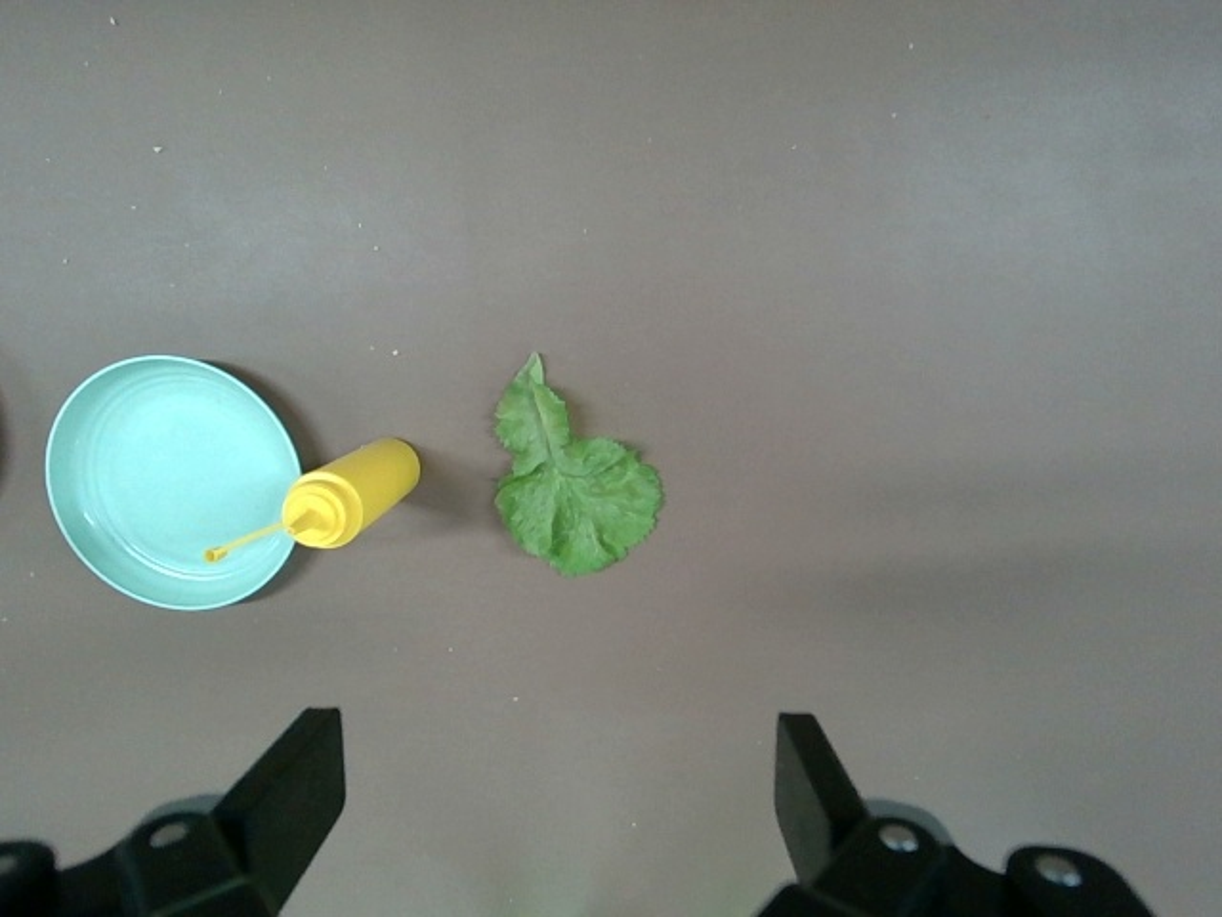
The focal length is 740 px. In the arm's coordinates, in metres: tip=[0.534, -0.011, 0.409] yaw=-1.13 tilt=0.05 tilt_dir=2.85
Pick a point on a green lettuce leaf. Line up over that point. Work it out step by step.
Green lettuce leaf: pixel (579, 501)
Where the gripper would land: (615, 457)
Gap right in the picture ~ -0.028 m
Gap up in the picture ~ -0.034 m
Picture right, in the arm's axes = (cos(yaw), sin(yaw)) = (cos(-1.13), sin(-1.13)) = (0.427, -0.904)
Picture up, in the arm's axes = (-sin(yaw), cos(yaw)) = (0.904, 0.427)
Move = gap right * picture right + gap up * picture up = -0.028 * (0.427, -0.904) + (-0.034) * (0.904, 0.427) = (-0.043, 0.011) m
Goal = tip + move = (0.534, -0.011) + (-0.043, 0.011) = (0.491, 0.000) m
Length of the move = sqrt((-0.043)**2 + 0.011**2) = 0.044 m
Lined up already (within 0.02 m)? 0.044 >= 0.02, so no
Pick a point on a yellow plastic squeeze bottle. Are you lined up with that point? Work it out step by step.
Yellow plastic squeeze bottle: pixel (340, 497)
Where the gripper would land: (615, 457)
Gap right in the picture ~ -0.153 m
Gap up in the picture ~ 0.001 m
Picture right, in the arm's axes = (cos(yaw), sin(yaw)) = (cos(-1.13), sin(-1.13)) = (0.427, -0.904)
Picture up, in the arm's axes = (-sin(yaw), cos(yaw)) = (0.904, 0.427)
Move = gap right * picture right + gap up * picture up = -0.153 * (0.427, -0.904) + 0.001 * (0.904, 0.427) = (-0.064, 0.139) m
Goal = tip + move = (0.534, -0.011) + (-0.064, 0.139) = (0.470, 0.128) m
Length of the move = sqrt((-0.064)**2 + 0.139**2) = 0.153 m
Lined up (within 0.02 m)? 0.153 >= 0.02, so no
